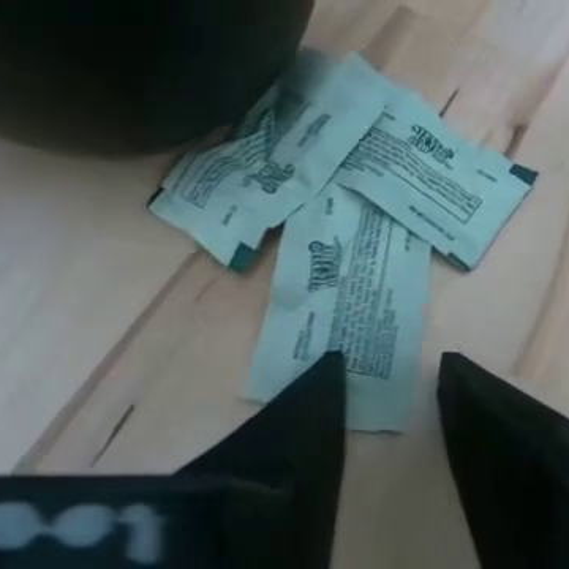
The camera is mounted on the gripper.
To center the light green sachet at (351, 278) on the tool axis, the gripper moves one centimetre to the left and two centimetres up.
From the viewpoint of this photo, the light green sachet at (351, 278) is ten centimetres away.
